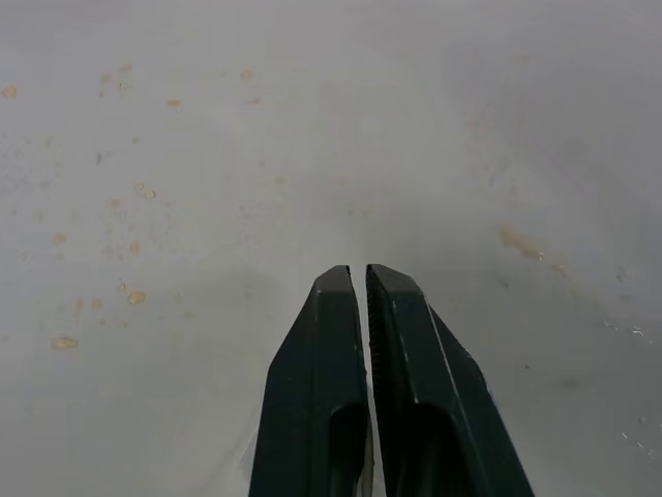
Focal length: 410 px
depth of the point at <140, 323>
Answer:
12.4 cm
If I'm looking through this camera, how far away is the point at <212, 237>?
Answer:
13.6 cm
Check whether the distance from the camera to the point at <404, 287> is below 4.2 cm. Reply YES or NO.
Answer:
NO
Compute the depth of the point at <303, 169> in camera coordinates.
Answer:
14.7 cm
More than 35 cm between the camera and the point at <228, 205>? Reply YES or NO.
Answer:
NO
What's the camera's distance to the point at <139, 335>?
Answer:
12.3 cm
